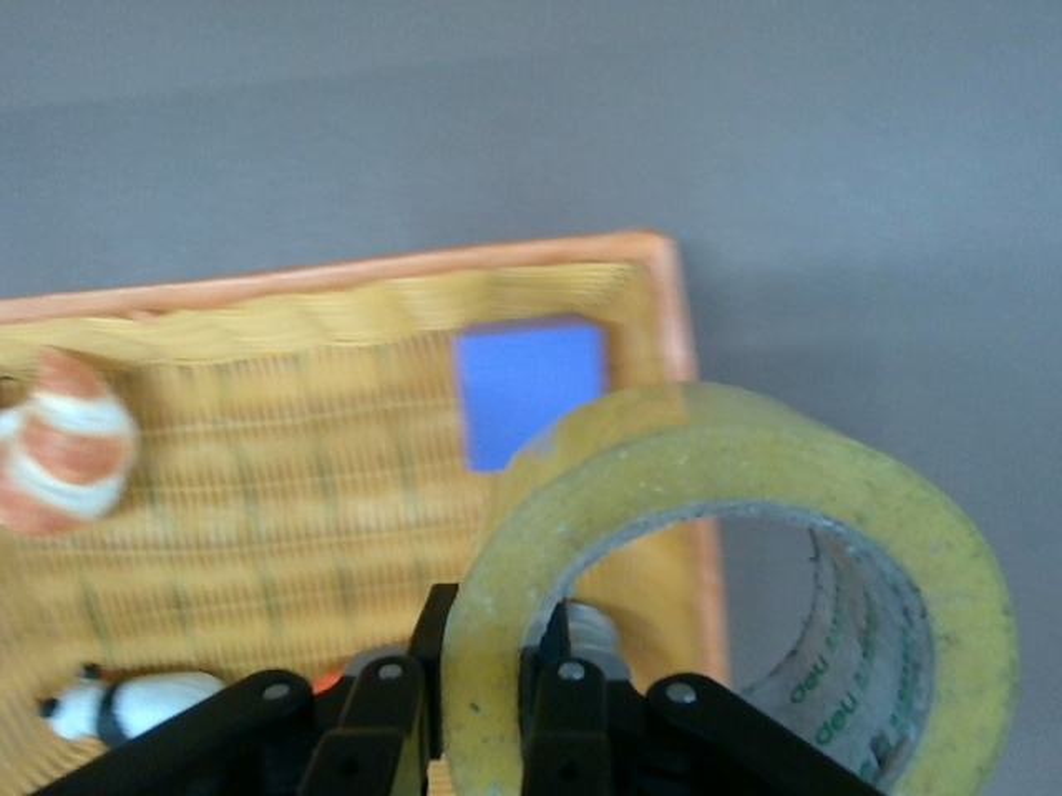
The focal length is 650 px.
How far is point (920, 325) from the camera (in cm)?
34.9
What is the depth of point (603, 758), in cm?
8.9
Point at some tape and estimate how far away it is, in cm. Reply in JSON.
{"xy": [666, 446], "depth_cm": 11.5}
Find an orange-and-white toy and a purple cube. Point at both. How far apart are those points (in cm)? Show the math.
Orange-and-white toy: pixel (68, 440), depth ≈ 29.1 cm
Purple cube: pixel (526, 388), depth ≈ 27.6 cm
Difference in the image plane ≈ 21.1 cm
Depth difference = 29.1 - 27.6 = 1.5 cm
Straight-line distance = sqrt(difference in the image plane^2 + depth difference^2) = sqrt(21.1^2 + 1.5^2) = 21.2 cm
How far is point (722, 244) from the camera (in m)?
0.34
